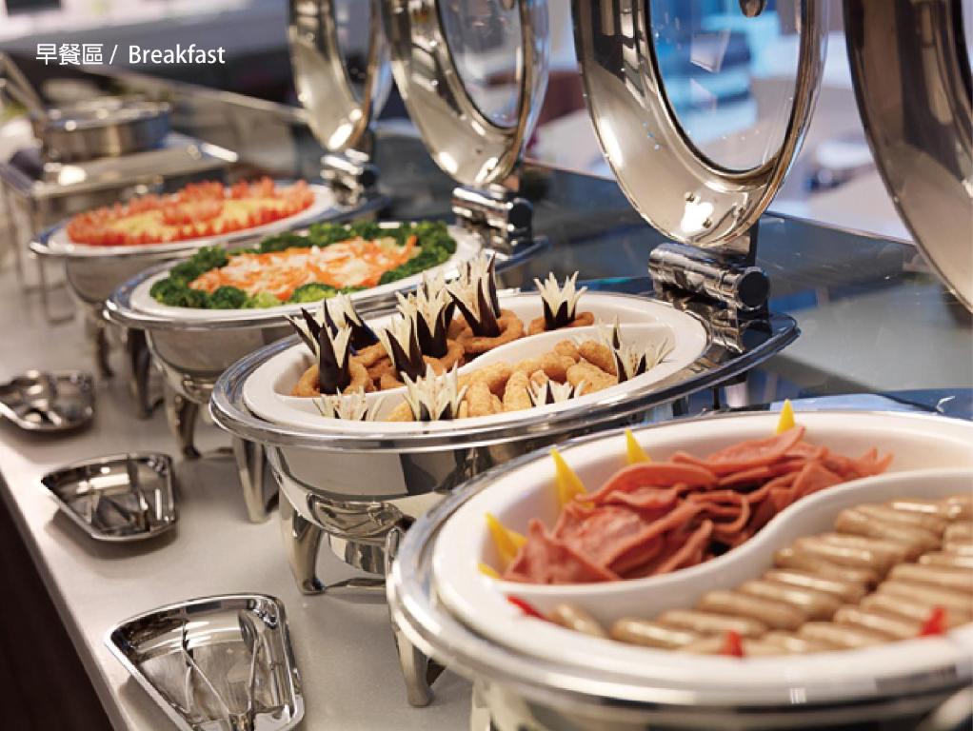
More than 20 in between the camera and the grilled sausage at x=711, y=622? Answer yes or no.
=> Yes.
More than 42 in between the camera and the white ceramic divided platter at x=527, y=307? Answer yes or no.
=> Yes.
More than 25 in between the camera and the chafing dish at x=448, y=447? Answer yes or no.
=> Yes.
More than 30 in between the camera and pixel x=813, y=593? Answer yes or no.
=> Yes.
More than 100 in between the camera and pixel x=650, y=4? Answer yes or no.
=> No.
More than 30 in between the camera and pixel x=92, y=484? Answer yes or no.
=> Yes.
